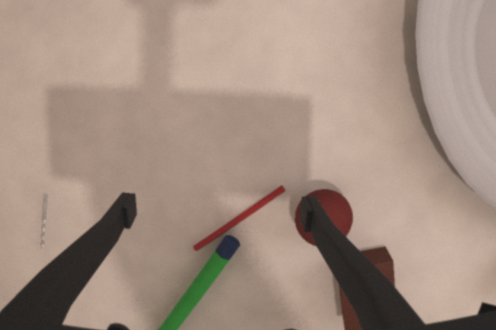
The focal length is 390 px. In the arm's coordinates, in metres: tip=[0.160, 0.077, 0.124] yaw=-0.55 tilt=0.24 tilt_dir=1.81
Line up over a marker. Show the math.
Marker: pixel (200, 286)
Where the gripper would land: (249, 162)
Offset right in the image ≈ -0.034 m
Offset up in the image ≈ -0.096 m
Image right, in the arm's axes = (cos(yaw), sin(yaw)) = (cos(-0.55), sin(-0.55)) = (0.853, -0.523)
Image up, in the arm's axes = (-sin(yaw), cos(yaw)) = (0.523, 0.853)
Move = offset right · image right + offset up · image up = -0.034 · (0.853, -0.523) + (-0.096) · (0.523, 0.853) = (-0.079, -0.064) m
New position = tip + move = (0.160, 0.077) + (-0.079, -0.064) = (0.081, 0.013) m
Distance to move = √((-0.079)² + (-0.064)²) = 0.102 m
Lined up already (within 0.02 m)? 0.102 ≥ 0.02, so no
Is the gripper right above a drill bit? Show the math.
Drill bit: pixel (43, 218)
Where the gripper would land: (249, 162)
Offset right in the image ≈ -0.180 m
Offset up in the image ≈ -0.060 m
Image right, in the arm's axes = (cos(yaw), sin(yaw)) = (cos(-0.55), sin(-0.55)) = (0.853, -0.523)
Image up, in the arm's axes = (-sin(yaw), cos(yaw)) = (0.523, 0.853)
Move = offset right · image right + offset up · image up = -0.180 · (0.853, -0.523) + (-0.060) · (0.523, 0.853) = (-0.185, 0.043) m
New position = tip + move = (0.160, 0.077) + (-0.185, 0.043) = (-0.025, 0.120) m
Distance to move = √((-0.185)² + 0.043²) = 0.190 m
Lined up (within 0.02 m)? 0.190 ≥ 0.02, so no
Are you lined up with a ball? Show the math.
Ball: pixel (333, 209)
Where the gripper would land: (249, 162)
Offset right in the image ≈ 0.059 m
Offset up in the image ≈ -0.021 m
Image right, in the arm's axes = (cos(yaw), sin(yaw)) = (cos(-0.55), sin(-0.55)) = (0.853, -0.523)
Image up, in the arm's axes = (-sin(yaw), cos(yaw)) = (0.523, 0.853)
Move = offset right · image right + offset up · image up = 0.059 · (0.853, -0.523) + (-0.021) · (0.523, 0.853) = (0.039, -0.049) m
New position = tip + move = (0.160, 0.077) + (0.039, -0.049) = (0.199, 0.028) m
Distance to move = √(0.039² + (-0.049)²) = 0.063 m
Lined up (within 0.02 m)? 0.063 ≥ 0.02, so no
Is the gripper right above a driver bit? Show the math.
Driver bit: pixel (239, 218)
Where the gripper would land: (249, 162)
Offset right in the image ≈ -0.005 m
Offset up in the image ≈ -0.041 m
Image right, in the arm's axes = (cos(yaw), sin(yaw)) = (cos(-0.55), sin(-0.55)) = (0.853, -0.523)
Image up, in the arm's axes = (-sin(yaw), cos(yaw)) = (0.523, 0.853)
Move = offset right · image right + offset up · image up = -0.005 · (0.853, -0.523) + (-0.041) · (0.523, 0.853) = (-0.026, -0.032) m
New position = tip + move = (0.160, 0.077) + (-0.026, -0.032) = (0.134, 0.045) m
Distance to move = √((-0.026)² + (-0.032)²) = 0.041 m
Lined up (within 0.02 m)? 0.041 ≥ 0.02, so no
